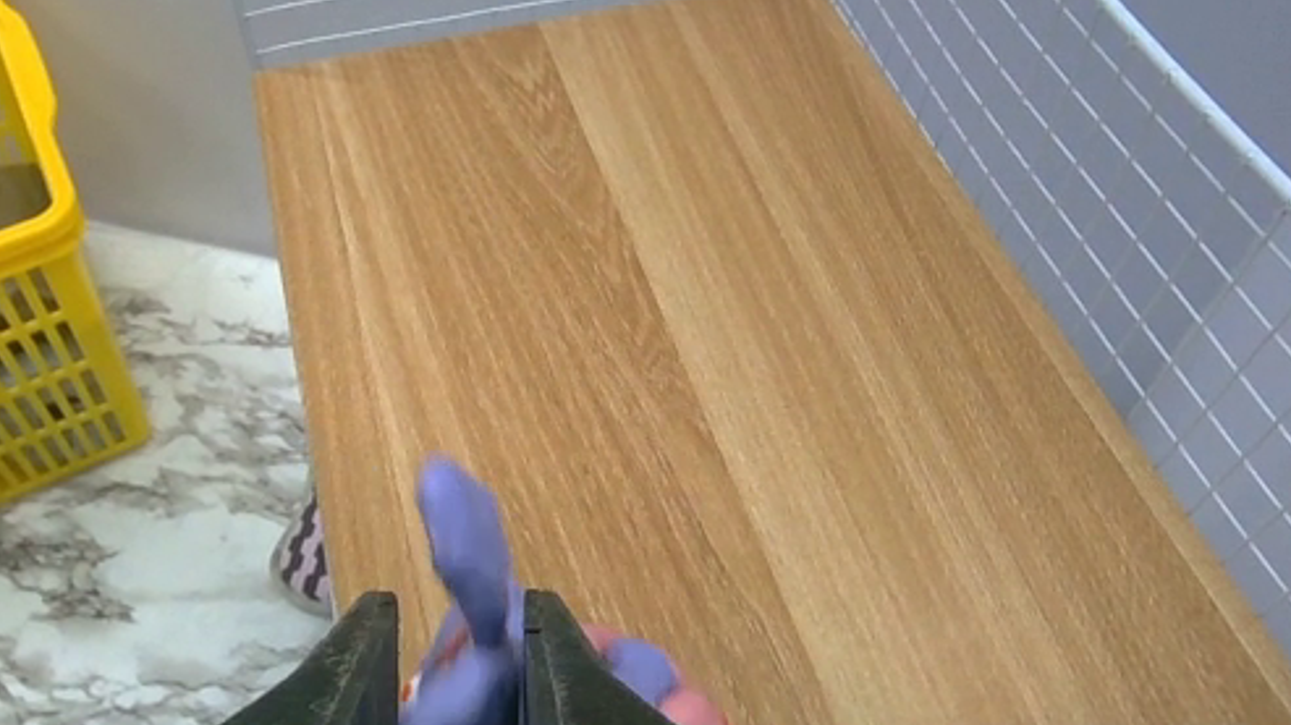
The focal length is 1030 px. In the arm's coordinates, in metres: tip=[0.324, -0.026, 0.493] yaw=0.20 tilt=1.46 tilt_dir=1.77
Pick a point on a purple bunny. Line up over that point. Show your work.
Purple bunny: pixel (470, 707)
Spot straight below the gripper: (462, 612)
Gap right in the image ≈ 0.000 m
Gap up in the image ≈ -0.011 m
Image right, in the arm's axes = (cos(yaw), sin(yaw)) = (cos(0.20), sin(0.20)) = (0.980, 0.199)
Image up, in the arm's axes = (-sin(yaw), cos(yaw)) = (-0.199, 0.980)
Move = gap right * image right + gap up * image up = 0.000 * (0.980, 0.199) + (-0.011) * (-0.199, 0.980) = (0.002, -0.011) m
New position = tip + move = (0.324, -0.026) + (0.002, -0.011) = (0.326, -0.037) m
Distance to move = sqrt(0.002^2 + (-0.011)^2) = 0.011 m
Lined up before the move (within 0.02 m)? 0.011 < 0.02, so yes
